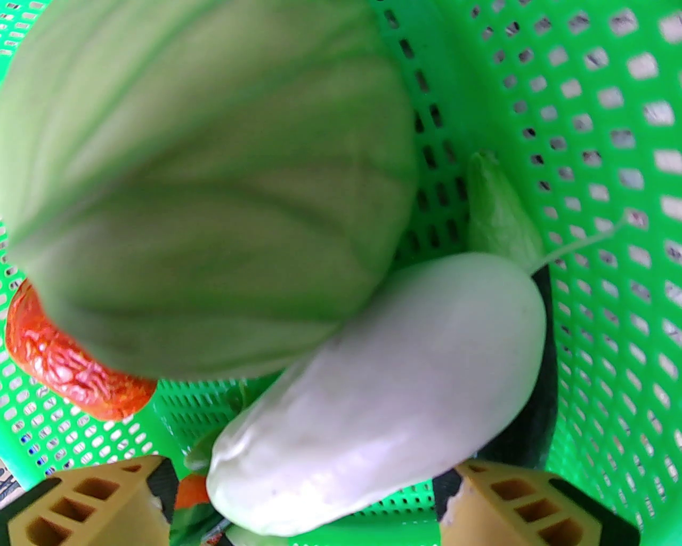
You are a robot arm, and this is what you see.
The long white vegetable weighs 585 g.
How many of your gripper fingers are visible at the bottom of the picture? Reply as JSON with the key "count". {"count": 2}
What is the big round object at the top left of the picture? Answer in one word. Cabbage
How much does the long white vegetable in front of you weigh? 585 g
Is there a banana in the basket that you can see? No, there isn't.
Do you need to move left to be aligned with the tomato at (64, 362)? Yep.
